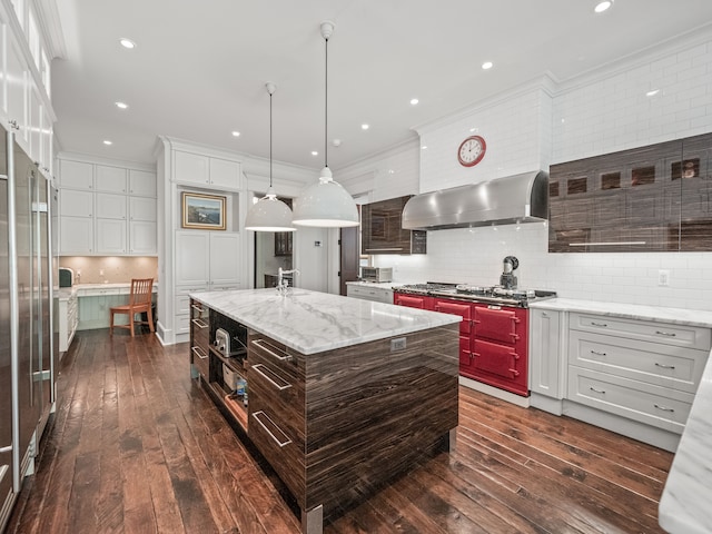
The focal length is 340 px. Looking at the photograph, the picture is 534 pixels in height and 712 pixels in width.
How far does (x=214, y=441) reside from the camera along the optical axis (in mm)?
2383

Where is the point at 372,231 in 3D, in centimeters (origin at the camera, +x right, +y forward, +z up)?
(25, 522, 54)

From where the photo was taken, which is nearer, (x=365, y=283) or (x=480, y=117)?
(x=480, y=117)

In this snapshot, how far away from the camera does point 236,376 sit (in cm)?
260

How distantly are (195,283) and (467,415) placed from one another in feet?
14.0

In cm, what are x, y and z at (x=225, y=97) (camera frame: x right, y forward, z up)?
(-140, 363, 181)

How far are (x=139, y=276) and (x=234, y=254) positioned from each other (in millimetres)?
2304

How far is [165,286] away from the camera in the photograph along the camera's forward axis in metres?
5.10

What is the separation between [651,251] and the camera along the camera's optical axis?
259 centimetres

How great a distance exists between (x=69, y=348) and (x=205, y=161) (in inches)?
128

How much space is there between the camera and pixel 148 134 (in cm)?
472

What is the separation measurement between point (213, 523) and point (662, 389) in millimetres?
2892

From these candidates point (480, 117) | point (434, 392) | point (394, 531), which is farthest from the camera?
point (480, 117)

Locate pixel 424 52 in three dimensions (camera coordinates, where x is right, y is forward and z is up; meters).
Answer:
(0.57, 2.85, 1.80)

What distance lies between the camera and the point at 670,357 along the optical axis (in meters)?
2.28

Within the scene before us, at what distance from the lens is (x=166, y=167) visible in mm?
4910

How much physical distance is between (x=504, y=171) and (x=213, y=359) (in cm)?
339

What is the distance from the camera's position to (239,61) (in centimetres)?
297

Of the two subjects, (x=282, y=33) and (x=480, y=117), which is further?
(x=480, y=117)

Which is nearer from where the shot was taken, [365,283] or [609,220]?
[609,220]

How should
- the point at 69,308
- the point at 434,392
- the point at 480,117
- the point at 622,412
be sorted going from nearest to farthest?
the point at 434,392
the point at 622,412
the point at 480,117
the point at 69,308

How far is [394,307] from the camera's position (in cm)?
246

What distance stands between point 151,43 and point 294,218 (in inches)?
75.2
